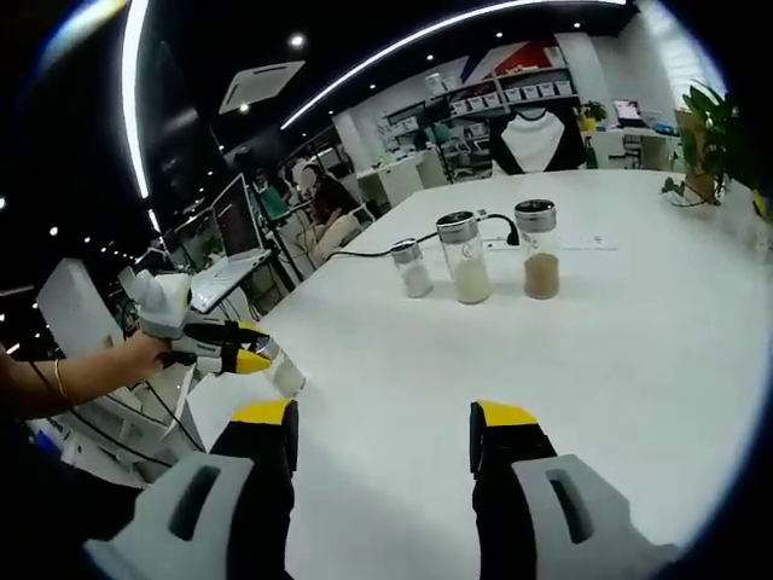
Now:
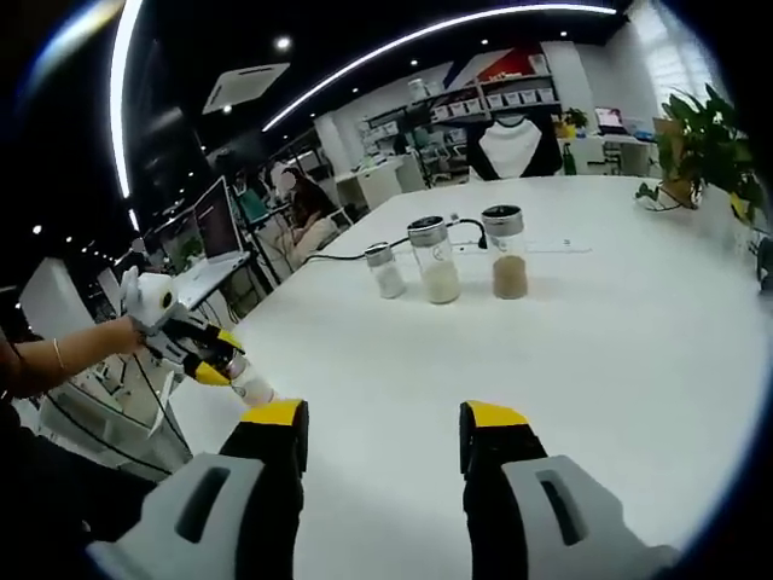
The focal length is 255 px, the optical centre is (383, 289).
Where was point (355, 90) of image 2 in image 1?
[373, 86]
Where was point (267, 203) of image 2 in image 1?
[288, 200]
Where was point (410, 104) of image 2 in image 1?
[428, 99]
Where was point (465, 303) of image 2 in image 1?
[495, 303]
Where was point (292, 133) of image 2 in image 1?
[311, 130]
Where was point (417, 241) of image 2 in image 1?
[447, 237]
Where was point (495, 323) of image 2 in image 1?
[527, 324]
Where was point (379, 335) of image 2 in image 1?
[406, 335]
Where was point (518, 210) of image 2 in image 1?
[551, 205]
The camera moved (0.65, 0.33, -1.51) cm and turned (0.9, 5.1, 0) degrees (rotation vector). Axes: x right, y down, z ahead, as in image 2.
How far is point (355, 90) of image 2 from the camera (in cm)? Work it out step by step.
Same point in image 1: (373, 86)
Lens distortion: too large to triangulate
Depth ≈ 421.3 cm
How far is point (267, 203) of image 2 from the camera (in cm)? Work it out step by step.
Same point in image 1: (288, 200)
Lens distortion: too large to triangulate
Depth ≈ 177.1 cm
